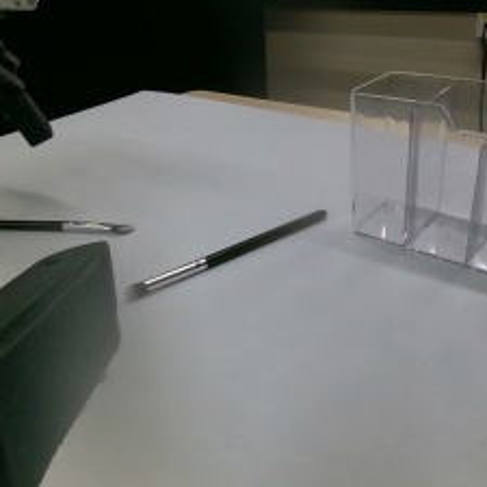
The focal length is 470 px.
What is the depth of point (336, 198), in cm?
38.4
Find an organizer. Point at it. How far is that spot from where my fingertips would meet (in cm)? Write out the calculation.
Where the fingertips would meet: at (339, 253), depth ≈ 11.2 cm
Organizer: at (466, 143), depth ≈ 25.7 cm
Forward = object depth - fingertip depth = 25.7 - 11.2 = 14.5 cm
Right of the fingertips ≈ 8.1 cm
Down from the fingertips ≈ -5.1 cm
Straight-line distance = sqrt(forward^2 + right^2 + down^2) = sqrt(14.5^2 + 8.1^2 + (-5.1)^2) = 17.4 cm
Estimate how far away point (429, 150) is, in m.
0.27
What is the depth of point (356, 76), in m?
1.68
